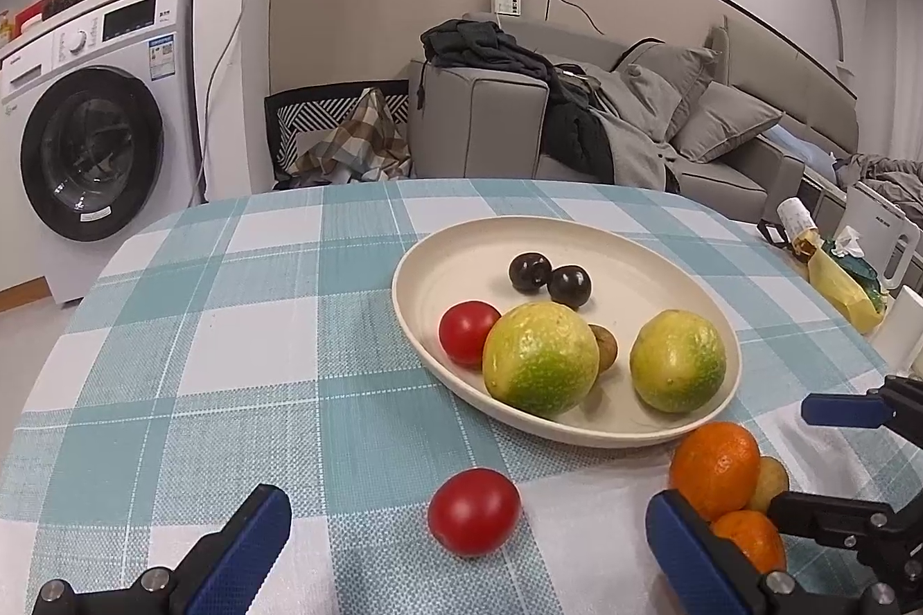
Identify whichever of the cream oval plate and the loose red tomato lies farther from the camera. -> The cream oval plate.
Find the true width of the loose red tomato. (in centimetres) No need to be exact. -> 3 centimetres.
Give me the depth of the laundry basket. (in centimetres) No need to be exact. -> 126 centimetres.
